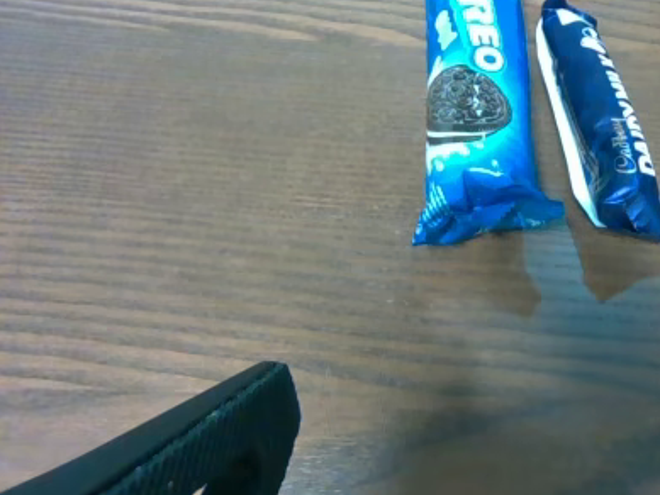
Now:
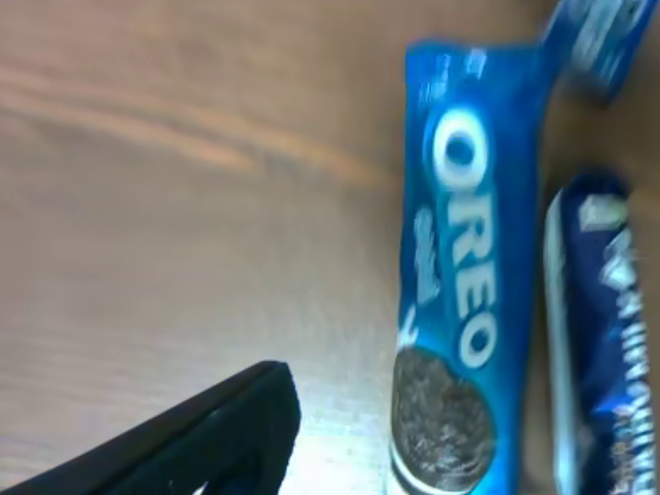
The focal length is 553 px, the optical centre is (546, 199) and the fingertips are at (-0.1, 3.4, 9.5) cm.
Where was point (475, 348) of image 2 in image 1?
[487, 61]
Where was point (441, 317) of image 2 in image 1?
[460, 47]
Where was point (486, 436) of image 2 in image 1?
[502, 105]
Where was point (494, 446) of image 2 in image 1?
[509, 114]
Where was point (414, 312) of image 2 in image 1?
[439, 57]
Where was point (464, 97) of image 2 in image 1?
out of view
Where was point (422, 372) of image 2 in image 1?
[447, 78]
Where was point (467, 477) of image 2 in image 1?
[490, 124]
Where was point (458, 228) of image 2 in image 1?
[466, 6]
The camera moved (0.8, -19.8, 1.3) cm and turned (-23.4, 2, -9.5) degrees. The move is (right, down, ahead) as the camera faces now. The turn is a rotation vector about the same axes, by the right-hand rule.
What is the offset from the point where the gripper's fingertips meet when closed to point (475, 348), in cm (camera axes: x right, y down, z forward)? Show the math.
Match in image 1: (487, 61)
Lens distortion: small
With the camera's turn undone = (487, 61) rotated by (23.4, -2, 9.5) degrees = (503, -237)
Parallax in y = -237 − 348 = -585 px
Pixels from centre = -237 − 199 = -436 px
Depth = (focal length × move down − pixels from centre × move ahead) / parallax = (553 × (-19.8) − (-436) × 1.3) / (-585) = (-10949.4 − (-566.8)) / (-585) = -10382.6 / (-585) = 17.7 cm
Right of the camera = (x − centre x) × depth / focal length = (475 − 546) × 17.7 / 553 = -2.3 cm
Down from the camera = (y − centre y) × depth / focal length = (348 − 199) × 17.7 / 553 = 4.8 cm
From the fingertips = (right, down, depth) − fingertips = (-2.3, 4.8, 17.7) − (-0.1, 3.4, 9.5) = (-2.2, 1.4, 8.2) cm
Would the fingertips close on that exact spot? no
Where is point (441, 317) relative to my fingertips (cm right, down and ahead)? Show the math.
Match in image 1: (460, 47)
Lens distortion: small
With the camera's turn undone = (460, 47) rotated by (23.4, -2, 9.5) degrees = (471, -265)
Parallax in y = -265 − 317 = -582 px
Pixels from centre = -265 − 199 = -464 px
Depth = (focal length × move down − pixels from centre × move ahead) / parallax = (553 × (-19.8) − (-464) × 1.3) / (-582) = (-10949.4 − (-603.2)) / (-582) = -10346.2 / (-582) = 17.8 cm
Right of the camera = (x − centre x) × depth / focal length = (441 − 546) × 17.8 / 553 = -3.4 cm
Down from the camera = (y − centre y) × depth / focal length = (317 − 199) × 17.8 / 553 = 3.8 cm
From the fingertips = (right, down, depth) − fingertips = (-3.4, 3.8, 17.8) − (-0.1, 3.4, 9.5) = (-3.3, 0.4, 8.3) cm
Would the fingertips close on that exact spot? no
